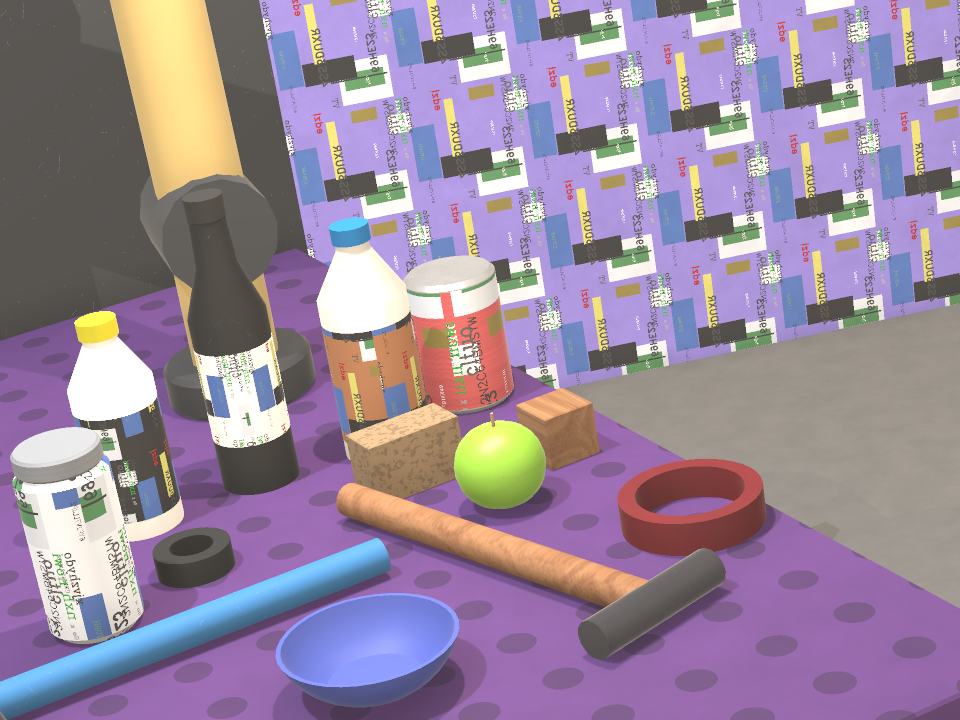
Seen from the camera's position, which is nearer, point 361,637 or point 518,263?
point 361,637

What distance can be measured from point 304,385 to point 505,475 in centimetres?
34.2

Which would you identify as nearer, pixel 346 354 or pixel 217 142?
pixel 346 354

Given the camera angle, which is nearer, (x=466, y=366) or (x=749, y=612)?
(x=749, y=612)

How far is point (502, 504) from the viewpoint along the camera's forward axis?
1.59m

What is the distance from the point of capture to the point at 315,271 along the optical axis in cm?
216.7

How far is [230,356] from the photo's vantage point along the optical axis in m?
1.66

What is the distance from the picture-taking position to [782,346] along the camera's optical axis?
428.3 centimetres

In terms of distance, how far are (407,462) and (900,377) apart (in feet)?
8.37

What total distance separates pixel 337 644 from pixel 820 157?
290.7cm

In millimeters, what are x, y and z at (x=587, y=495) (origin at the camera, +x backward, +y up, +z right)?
(-1610, -97, 77)

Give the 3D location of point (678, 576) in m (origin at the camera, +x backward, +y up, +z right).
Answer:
(-1.422, -0.138, 0.126)

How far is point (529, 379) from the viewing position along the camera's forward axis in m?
1.83

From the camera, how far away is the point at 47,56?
2071 millimetres

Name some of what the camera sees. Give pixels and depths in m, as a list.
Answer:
- cube (561, 426): 1.651 m
- bottle (367, 333): 1.675 m

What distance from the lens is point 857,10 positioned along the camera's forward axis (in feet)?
13.47

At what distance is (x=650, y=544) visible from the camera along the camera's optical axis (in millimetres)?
1509

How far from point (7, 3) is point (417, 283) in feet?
1.79
